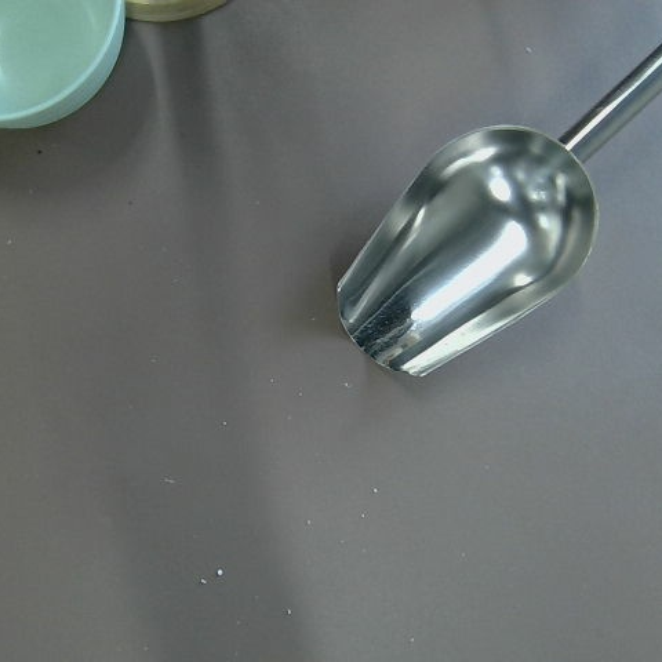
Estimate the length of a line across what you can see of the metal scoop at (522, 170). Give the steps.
Actual span ≈ 8.0 cm
Edge pixels: (475, 132), (594, 229)
Apparent span = sqrt((594 - 475)^2 + (229 - 132)^2) = 154 px
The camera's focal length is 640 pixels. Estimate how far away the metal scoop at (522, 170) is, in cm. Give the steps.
Depth = focal length * actual span / apparent span = 640 * 8.0 / 154 = 33.2 cm
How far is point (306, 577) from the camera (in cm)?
36.9
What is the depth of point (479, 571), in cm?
36.3
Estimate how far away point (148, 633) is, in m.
0.373
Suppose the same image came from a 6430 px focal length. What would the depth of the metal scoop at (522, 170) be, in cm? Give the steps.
Depth = focal length * actual span / apparent span = 6430 * 8.0 / 154 = 334.0 cm
